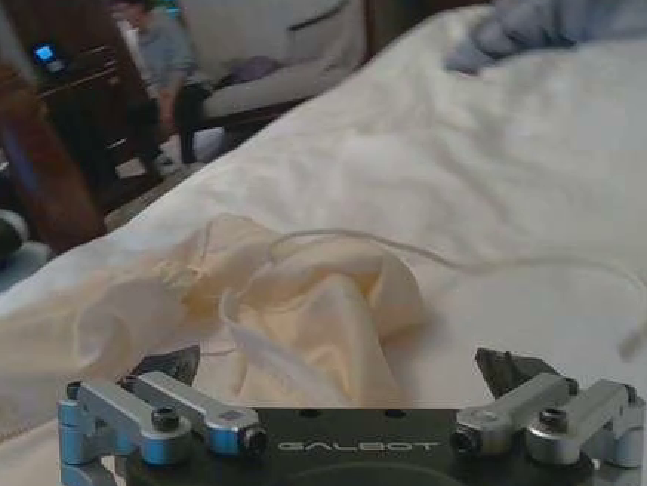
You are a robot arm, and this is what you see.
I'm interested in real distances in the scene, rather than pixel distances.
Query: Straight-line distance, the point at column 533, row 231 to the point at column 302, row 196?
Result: 10.6 inches.
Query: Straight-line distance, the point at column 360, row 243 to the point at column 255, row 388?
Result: 4.2 inches.
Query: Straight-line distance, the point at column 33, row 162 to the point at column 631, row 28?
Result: 35.0 inches.
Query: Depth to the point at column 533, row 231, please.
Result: 16.7 inches.
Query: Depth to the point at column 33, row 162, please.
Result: 33.7 inches.
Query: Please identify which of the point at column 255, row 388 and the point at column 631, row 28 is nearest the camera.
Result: The point at column 255, row 388.
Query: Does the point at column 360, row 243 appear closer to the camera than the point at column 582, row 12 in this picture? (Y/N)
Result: Y.
